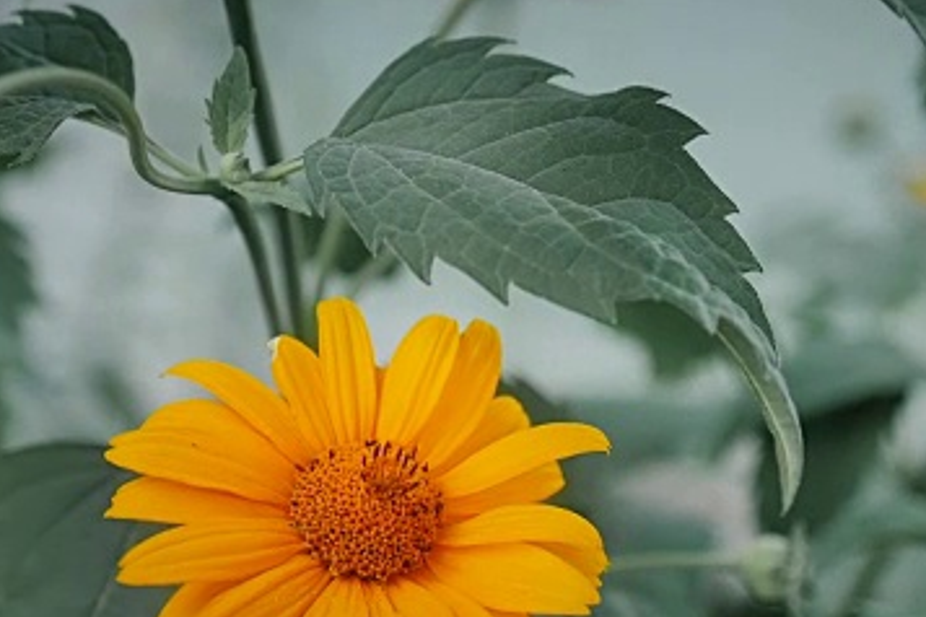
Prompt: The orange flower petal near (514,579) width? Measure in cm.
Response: 0.8 centimeters

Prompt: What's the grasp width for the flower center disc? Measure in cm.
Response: 1.9 centimeters

